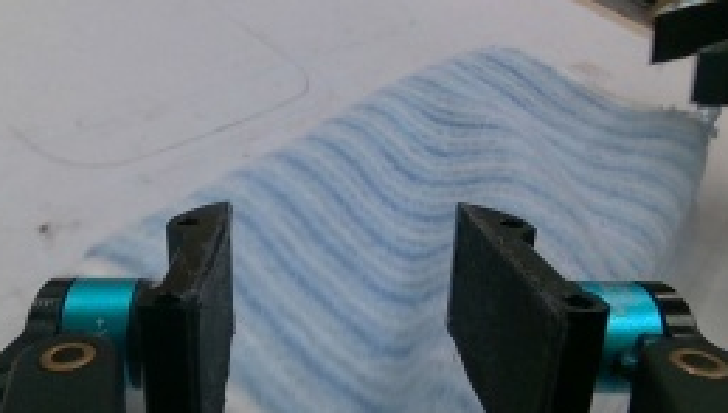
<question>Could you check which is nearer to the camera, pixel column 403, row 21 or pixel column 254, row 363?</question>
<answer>pixel column 254, row 363</answer>
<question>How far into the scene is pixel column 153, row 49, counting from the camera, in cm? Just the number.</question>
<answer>28.2</answer>
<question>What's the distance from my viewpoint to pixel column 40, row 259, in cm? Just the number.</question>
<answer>17.1</answer>
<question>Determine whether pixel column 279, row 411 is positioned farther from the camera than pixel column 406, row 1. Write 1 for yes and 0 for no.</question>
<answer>0</answer>
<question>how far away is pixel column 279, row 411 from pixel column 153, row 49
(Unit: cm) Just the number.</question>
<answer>19.9</answer>
